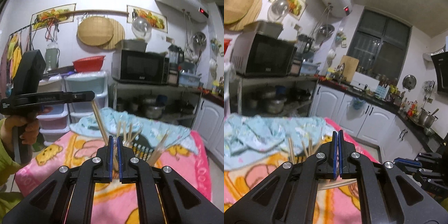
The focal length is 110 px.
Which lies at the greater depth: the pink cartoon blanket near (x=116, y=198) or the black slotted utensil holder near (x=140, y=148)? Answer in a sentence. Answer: Between the pink cartoon blanket near (x=116, y=198) and the black slotted utensil holder near (x=140, y=148), the one lying at greater depth is the black slotted utensil holder.
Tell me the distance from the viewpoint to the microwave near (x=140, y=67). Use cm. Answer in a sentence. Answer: The depth of the microwave near (x=140, y=67) is 77.7cm.
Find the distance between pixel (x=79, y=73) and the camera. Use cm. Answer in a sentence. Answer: From the viewpoint of this photo, pixel (x=79, y=73) is 75.2cm away.
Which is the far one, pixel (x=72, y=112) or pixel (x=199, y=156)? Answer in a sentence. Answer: Checking pixel (x=72, y=112) against pixel (x=199, y=156), the farther from the camera turns out to be pixel (x=72, y=112).
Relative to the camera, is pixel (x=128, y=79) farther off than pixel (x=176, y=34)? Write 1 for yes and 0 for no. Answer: 0
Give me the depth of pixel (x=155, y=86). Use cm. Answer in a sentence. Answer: The distance from the camera to pixel (x=155, y=86) is 85.3cm.
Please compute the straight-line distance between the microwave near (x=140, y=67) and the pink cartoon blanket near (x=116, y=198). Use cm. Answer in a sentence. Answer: A straight line from the microwave near (x=140, y=67) to the pink cartoon blanket near (x=116, y=198) would be 85.0cm long.
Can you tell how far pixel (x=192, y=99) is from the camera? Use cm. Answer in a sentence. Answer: From the lens, pixel (x=192, y=99) is about 118.6cm away.
